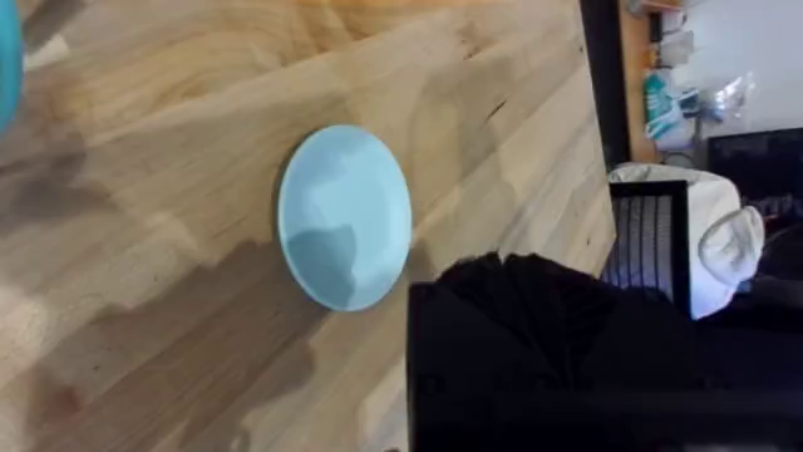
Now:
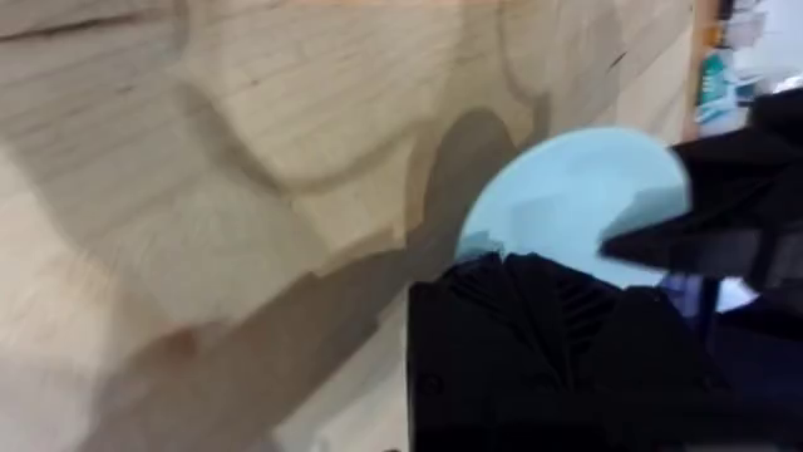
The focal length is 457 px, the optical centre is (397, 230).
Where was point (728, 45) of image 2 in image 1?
[664, 65]
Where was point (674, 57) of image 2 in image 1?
[571, 93]
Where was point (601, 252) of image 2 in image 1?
hidden
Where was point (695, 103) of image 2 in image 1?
[643, 121]
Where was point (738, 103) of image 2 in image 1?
[684, 115]
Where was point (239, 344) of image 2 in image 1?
[120, 394]
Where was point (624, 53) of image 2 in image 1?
[503, 102]
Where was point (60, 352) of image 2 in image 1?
out of view
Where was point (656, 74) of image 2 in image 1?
[551, 112]
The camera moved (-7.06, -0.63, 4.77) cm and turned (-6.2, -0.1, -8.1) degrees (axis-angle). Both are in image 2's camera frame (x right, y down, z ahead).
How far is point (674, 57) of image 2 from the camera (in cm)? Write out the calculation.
Match in image 1: (571, 93)
Lens distortion: small
Without the rotation = (571, 93) rotated by (6.2, 0.1, 8.1) degrees = (600, 65)
Shift in x = 600 - 674 = -74 px
Pixels from centre = 600 - 397 = 203 px
Depth = (focal length * move right - pixels from centre * move ahead) / shift = (457 * (-7.06) - 203 * 4.77) / (-74) = (-3226.42 - 968.31) / (-74) = -4194.73 / (-74) = 56.7 cm
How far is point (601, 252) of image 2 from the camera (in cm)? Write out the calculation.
Match in image 1: hidden, so can't triangulate
Estimated depth: about 23.5 cm
